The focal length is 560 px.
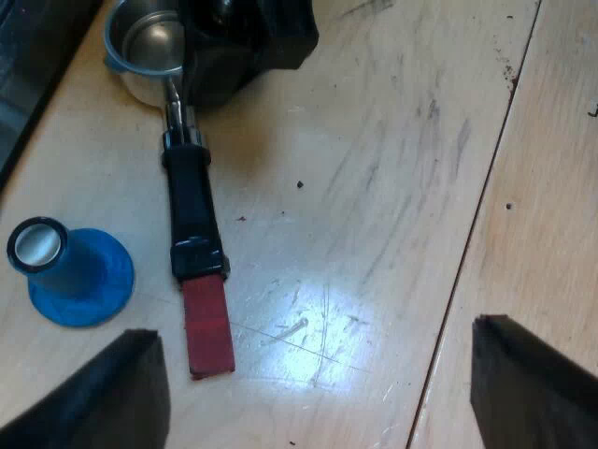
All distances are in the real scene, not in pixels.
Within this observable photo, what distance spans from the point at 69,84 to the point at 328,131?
0.495 ft

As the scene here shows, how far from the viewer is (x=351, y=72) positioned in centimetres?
34.5

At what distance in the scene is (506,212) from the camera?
0.33 m

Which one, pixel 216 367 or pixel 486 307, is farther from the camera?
pixel 486 307

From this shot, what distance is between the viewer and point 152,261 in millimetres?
304

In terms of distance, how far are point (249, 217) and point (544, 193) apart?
0.17 meters

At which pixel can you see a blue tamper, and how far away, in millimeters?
[70, 271], 245 millimeters

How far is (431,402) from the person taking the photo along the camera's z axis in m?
0.30

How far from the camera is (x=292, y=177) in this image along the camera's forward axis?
32.4 centimetres

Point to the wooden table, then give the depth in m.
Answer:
[392,167], 0.331 m

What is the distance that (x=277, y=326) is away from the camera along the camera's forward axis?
0.986 feet

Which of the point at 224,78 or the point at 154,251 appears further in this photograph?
the point at 154,251

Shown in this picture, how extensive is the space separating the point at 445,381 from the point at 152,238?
0.569 feet

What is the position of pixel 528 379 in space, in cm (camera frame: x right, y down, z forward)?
(3.7, 2.3, 9.5)

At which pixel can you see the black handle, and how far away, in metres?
(191, 210), 0.287 metres

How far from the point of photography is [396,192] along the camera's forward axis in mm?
327

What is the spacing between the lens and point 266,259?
31.0 cm

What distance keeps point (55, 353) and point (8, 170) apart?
103 millimetres

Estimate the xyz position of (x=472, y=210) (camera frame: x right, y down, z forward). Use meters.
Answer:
(0.095, -0.017, 0.327)

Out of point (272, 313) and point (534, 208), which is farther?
point (534, 208)
